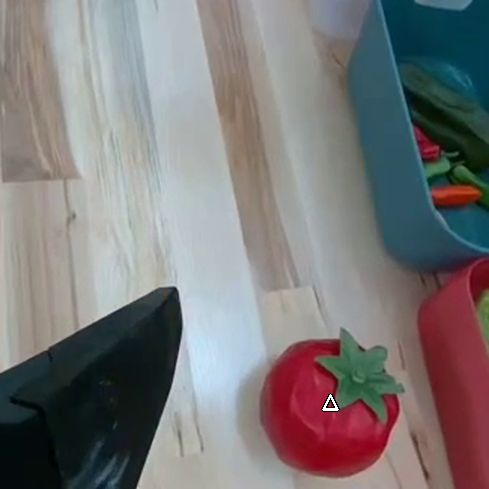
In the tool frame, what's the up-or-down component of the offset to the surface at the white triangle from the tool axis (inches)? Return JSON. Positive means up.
{"up_in": -4}
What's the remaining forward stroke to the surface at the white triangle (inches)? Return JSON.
{"answer_in": 3}
